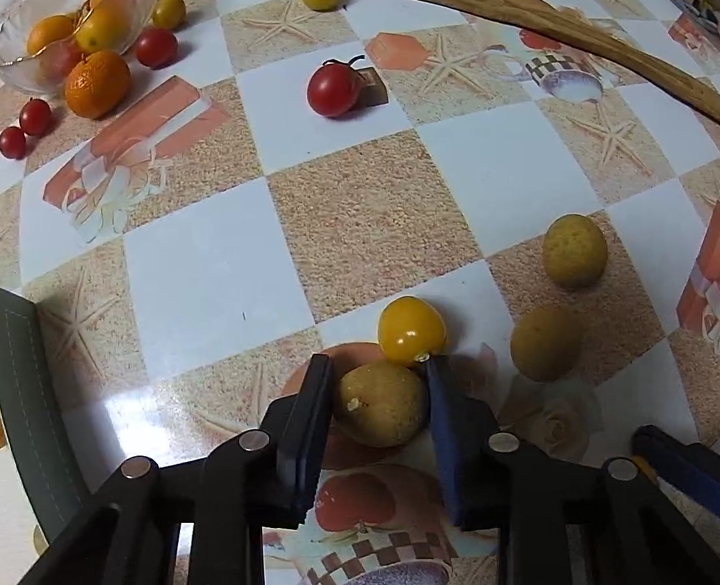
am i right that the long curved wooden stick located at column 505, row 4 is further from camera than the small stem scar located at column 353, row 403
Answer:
yes
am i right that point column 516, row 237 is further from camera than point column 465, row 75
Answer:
no
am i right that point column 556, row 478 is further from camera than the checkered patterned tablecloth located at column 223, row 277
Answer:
no
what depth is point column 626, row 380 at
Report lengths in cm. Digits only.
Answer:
12.9
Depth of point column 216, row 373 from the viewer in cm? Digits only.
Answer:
13.0
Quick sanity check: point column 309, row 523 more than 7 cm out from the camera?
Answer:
yes
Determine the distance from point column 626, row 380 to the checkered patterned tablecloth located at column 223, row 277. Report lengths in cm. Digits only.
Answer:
16.1
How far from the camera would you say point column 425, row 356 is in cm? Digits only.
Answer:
12.0
